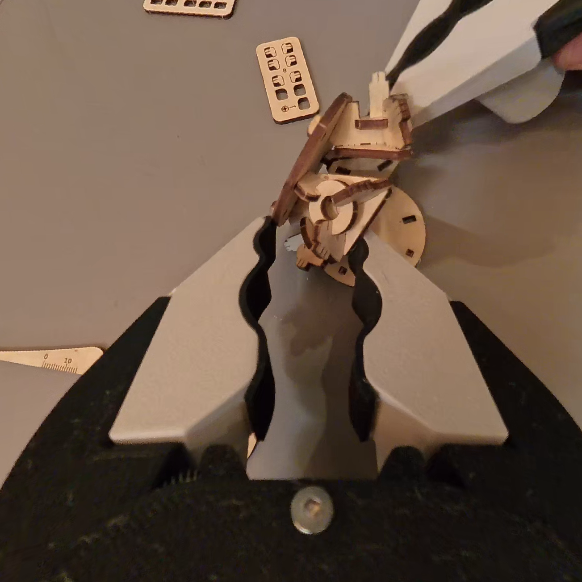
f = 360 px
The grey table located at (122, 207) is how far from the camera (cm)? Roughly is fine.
18 centimeters.
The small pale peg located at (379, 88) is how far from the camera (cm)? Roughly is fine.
11 centimeters.
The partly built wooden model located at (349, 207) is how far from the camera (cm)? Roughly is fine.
11 centimeters.
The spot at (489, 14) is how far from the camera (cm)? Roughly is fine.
10 centimeters.
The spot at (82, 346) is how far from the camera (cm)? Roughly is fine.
17 centimeters.
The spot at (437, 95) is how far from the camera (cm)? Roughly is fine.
12 centimeters.
